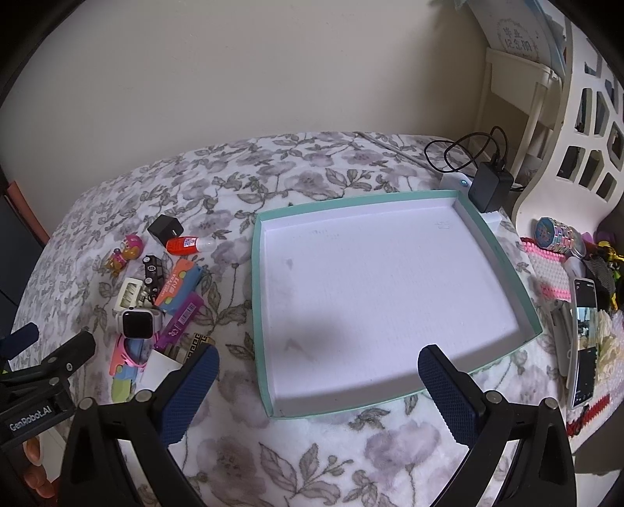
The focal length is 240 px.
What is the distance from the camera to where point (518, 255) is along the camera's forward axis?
261 mm

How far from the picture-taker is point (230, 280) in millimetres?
274

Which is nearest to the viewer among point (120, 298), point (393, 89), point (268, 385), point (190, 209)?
point (268, 385)

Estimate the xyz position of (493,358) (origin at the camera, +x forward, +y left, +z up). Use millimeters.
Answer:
(191, -187, -89)

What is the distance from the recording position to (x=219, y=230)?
0.322 meters

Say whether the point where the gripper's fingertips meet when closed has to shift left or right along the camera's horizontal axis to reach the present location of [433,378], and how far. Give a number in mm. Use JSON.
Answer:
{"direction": "right", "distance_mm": 48}

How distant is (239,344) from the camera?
0.229 metres

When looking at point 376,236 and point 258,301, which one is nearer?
point 258,301

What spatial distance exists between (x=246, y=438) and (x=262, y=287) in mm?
160

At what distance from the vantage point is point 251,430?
0.181 m

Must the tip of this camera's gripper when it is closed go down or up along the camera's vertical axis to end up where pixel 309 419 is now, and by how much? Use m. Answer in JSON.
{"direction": "down", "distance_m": 0.091}

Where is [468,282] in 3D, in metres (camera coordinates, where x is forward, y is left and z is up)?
(0.243, -0.180, -0.009)

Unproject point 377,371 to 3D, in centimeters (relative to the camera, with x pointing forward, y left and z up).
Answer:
(20.3, -5.6, -8.9)

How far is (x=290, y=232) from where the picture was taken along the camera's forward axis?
0.304 m

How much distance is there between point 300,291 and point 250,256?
8.5 centimetres

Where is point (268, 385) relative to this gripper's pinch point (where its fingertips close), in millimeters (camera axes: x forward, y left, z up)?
(71, 45, -64)

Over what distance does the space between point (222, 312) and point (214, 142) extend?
0.491 m

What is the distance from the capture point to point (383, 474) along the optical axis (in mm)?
148

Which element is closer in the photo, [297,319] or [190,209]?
[297,319]

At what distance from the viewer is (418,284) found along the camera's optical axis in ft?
0.814

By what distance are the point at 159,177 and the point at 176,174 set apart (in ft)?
0.211

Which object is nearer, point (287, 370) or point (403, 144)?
point (287, 370)

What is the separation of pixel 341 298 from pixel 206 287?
0.163 metres

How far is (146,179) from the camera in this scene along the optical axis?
1.523 feet

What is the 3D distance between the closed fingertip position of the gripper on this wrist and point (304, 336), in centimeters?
10.2

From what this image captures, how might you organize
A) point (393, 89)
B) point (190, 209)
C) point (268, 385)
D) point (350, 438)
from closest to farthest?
point (350, 438), point (268, 385), point (190, 209), point (393, 89)

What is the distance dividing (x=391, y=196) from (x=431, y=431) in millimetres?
278
